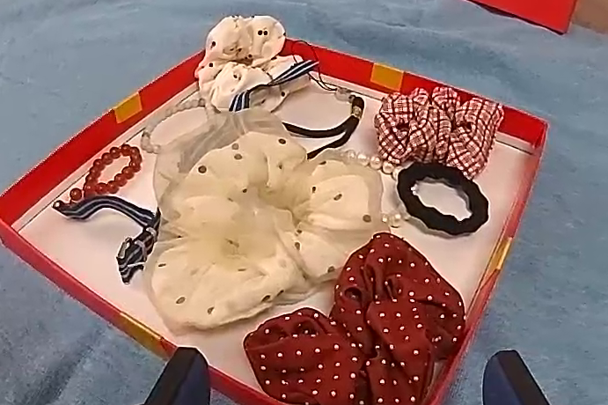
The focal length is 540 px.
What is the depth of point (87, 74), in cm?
41.9
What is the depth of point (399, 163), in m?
0.332
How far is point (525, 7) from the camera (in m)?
0.544
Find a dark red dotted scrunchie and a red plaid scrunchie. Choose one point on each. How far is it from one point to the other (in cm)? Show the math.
Dark red dotted scrunchie: at (362, 362), depth: about 21.4 cm
Red plaid scrunchie: at (445, 128), depth: about 33.9 cm
Offset in the image plane: about 12.9 cm
Depth offset = 33.9 - 21.4 = 12.5 cm
Distance = sqrt(offset in the image plane^2 + depth offset^2) = sqrt(12.9^2 + 12.5^2) = 18.0 cm
